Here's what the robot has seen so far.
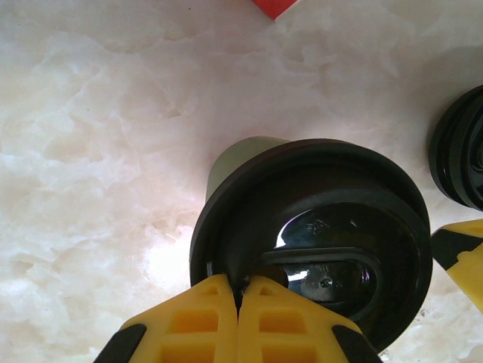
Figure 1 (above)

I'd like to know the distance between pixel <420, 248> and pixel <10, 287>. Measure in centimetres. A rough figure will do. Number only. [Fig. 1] 25
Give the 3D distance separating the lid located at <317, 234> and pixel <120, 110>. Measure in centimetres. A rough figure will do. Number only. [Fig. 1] 15
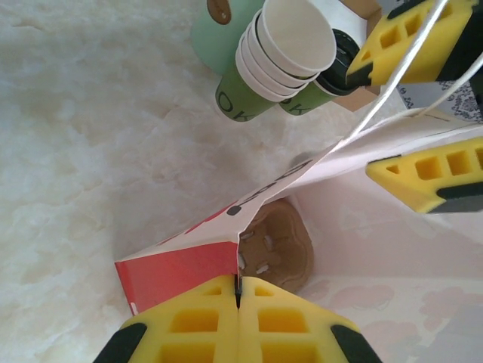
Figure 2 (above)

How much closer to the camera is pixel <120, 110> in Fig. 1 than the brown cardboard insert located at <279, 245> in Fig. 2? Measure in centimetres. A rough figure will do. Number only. 19
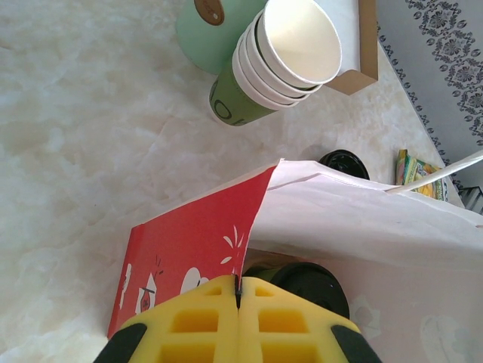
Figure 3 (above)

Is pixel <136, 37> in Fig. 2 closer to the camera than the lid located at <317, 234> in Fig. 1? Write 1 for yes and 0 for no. 0
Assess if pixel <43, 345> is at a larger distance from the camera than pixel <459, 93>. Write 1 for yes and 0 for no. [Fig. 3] 0
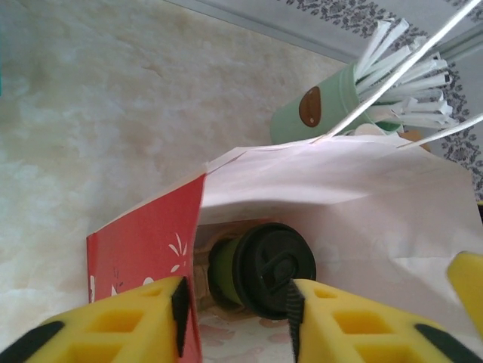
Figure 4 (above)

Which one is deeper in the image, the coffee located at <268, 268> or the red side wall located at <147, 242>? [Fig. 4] coffee
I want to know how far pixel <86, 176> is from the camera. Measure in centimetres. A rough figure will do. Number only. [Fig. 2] 32
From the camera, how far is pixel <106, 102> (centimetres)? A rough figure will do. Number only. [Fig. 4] 34
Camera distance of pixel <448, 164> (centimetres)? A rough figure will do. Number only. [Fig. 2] 14
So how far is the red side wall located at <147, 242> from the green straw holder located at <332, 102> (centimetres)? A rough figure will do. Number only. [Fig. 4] 31
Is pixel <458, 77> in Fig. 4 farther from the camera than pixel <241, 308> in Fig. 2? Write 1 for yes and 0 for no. 1
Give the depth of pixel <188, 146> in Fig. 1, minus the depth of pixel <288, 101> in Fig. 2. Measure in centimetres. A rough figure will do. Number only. -23
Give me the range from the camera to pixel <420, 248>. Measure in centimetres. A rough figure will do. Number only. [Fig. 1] 10
